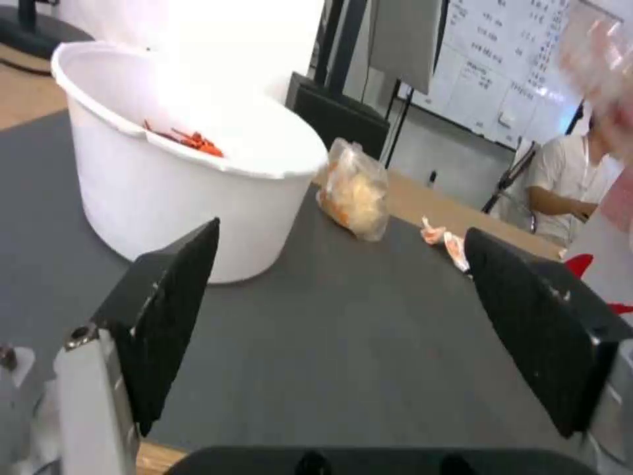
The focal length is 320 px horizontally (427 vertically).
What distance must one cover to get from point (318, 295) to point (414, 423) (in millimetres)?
117

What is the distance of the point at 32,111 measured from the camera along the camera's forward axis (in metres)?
0.36

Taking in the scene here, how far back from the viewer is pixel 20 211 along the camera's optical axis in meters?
0.24

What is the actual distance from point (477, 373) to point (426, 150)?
287.5 centimetres

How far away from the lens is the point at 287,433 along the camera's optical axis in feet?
0.64

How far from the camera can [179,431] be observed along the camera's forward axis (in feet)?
0.57

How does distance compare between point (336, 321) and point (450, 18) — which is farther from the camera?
point (450, 18)

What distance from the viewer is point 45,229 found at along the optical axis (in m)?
0.24

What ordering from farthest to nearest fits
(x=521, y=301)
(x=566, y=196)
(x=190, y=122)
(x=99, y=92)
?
(x=566, y=196) > (x=190, y=122) > (x=99, y=92) > (x=521, y=301)

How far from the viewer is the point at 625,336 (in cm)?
7.3

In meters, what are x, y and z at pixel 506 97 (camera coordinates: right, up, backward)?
(1.610, 0.898, -2.682)

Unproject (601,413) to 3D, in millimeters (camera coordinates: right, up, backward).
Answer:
(67, -31, -75)

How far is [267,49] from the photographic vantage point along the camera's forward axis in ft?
2.36

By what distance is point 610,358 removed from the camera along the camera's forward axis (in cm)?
7.3

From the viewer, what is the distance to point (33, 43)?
470mm

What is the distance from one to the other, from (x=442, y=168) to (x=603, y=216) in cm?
272.5

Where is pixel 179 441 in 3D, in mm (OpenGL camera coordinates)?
(-73, -81, -170)

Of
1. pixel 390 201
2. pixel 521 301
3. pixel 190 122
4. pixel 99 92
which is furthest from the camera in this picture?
pixel 390 201

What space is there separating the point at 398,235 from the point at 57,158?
423 millimetres

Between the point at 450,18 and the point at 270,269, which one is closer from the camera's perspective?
the point at 270,269

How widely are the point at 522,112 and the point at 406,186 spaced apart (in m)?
2.63

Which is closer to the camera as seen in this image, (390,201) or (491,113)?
(390,201)

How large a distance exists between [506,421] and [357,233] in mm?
220
